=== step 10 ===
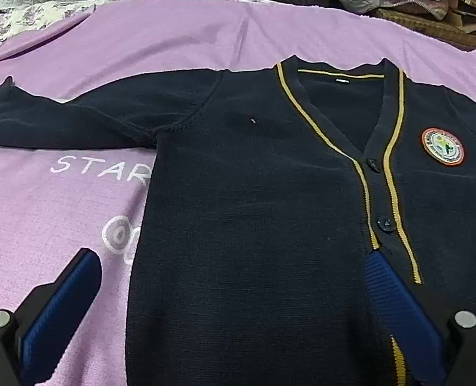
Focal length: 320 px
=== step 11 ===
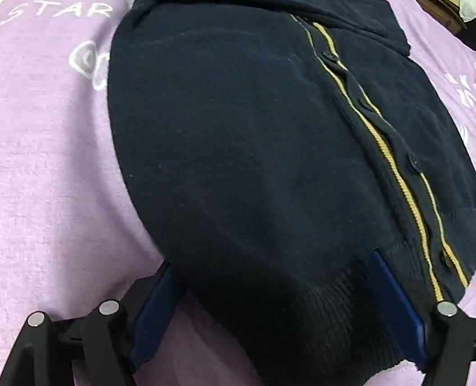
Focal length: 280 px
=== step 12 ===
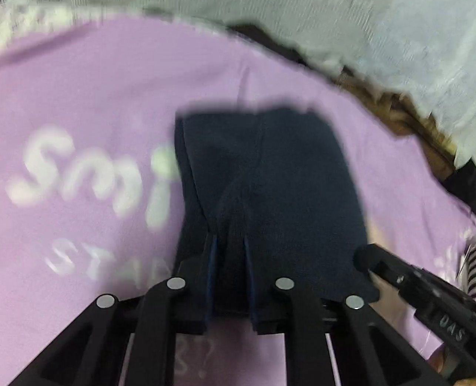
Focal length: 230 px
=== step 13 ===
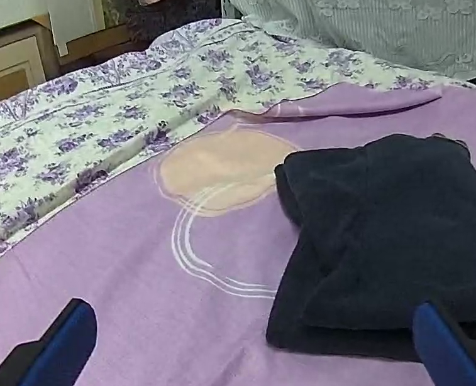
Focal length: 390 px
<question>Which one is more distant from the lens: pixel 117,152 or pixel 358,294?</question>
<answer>Pixel 117,152 is the more distant one.</answer>
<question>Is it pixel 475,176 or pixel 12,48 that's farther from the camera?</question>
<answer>That would be pixel 12,48.</answer>
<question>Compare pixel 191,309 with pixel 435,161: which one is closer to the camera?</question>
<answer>Should be pixel 191,309.</answer>
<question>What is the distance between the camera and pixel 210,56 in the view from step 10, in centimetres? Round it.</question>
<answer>Roughly 36 centimeters.</answer>
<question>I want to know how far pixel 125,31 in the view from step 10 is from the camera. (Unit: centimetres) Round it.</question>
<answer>The camera is 39 centimeters from pixel 125,31 in the view from step 10.</answer>
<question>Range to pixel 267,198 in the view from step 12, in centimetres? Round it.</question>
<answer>Approximately 15 centimeters.</answer>
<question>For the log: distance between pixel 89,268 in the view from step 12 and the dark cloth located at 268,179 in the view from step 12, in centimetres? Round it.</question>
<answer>The distance is about 13 centimeters.</answer>
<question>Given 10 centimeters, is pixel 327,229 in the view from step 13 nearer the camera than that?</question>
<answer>no</answer>
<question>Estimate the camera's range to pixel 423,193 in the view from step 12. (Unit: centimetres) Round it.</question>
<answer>I'd estimate 33 centimeters.</answer>
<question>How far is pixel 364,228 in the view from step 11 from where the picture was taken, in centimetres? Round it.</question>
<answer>12 centimeters.</answer>
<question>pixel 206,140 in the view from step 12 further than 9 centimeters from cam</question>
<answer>yes</answer>
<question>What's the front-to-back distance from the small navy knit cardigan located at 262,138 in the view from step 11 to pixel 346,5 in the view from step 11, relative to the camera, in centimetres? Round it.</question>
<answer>Estimated 13 centimeters.</answer>
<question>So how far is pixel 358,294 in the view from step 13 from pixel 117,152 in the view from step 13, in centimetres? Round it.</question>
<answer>roughly 32 centimeters</answer>
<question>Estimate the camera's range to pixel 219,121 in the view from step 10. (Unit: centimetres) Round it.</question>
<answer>28 centimeters or so.</answer>
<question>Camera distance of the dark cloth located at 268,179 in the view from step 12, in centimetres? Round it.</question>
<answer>16 centimeters, roughly.</answer>
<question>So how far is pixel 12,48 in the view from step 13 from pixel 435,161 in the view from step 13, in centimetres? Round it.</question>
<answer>Roughly 138 centimeters in a straight line.</answer>
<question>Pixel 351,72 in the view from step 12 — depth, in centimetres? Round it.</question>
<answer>I'd say 47 centimeters.</answer>
